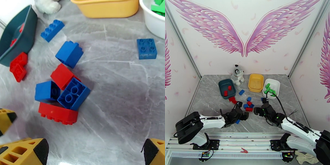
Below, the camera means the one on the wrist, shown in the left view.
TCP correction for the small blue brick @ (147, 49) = right: 83 millimetres / up: 60 millimetres
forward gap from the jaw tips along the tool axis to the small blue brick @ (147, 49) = 127 millimetres
